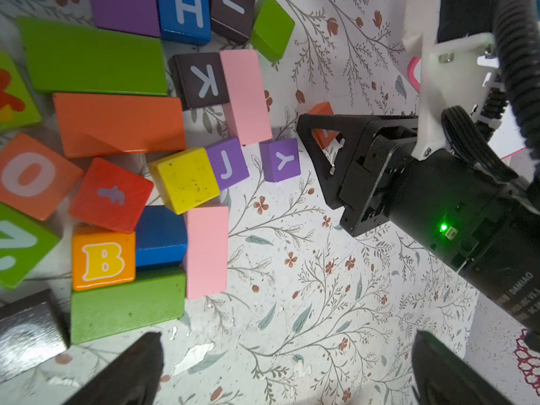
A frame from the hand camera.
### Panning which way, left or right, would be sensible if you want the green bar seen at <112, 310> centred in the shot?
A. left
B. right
A. left

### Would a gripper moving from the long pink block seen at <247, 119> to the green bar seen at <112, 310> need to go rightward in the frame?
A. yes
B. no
B. no

